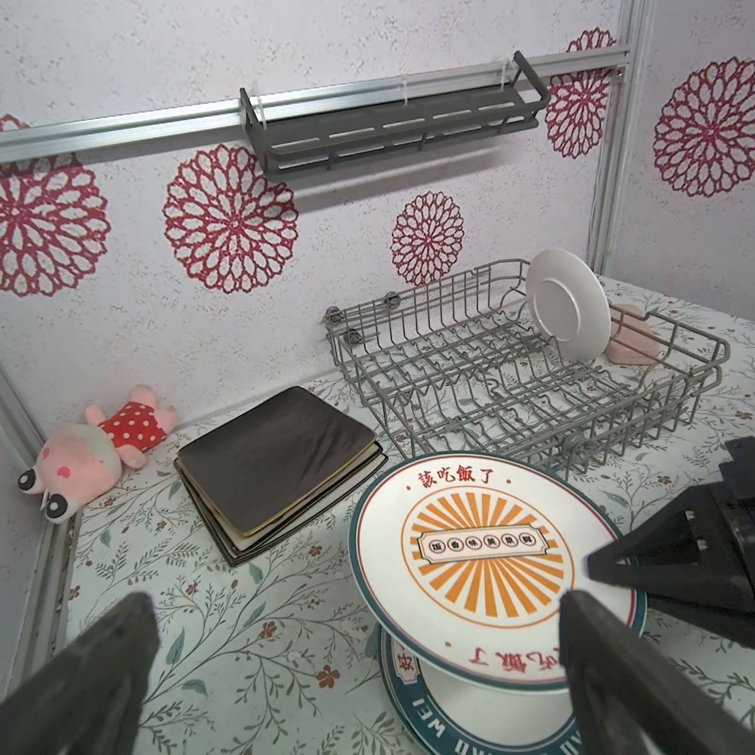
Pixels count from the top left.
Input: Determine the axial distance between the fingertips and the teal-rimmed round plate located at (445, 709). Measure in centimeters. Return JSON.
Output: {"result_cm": 12}
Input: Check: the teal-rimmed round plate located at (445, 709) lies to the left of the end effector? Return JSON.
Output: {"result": false}
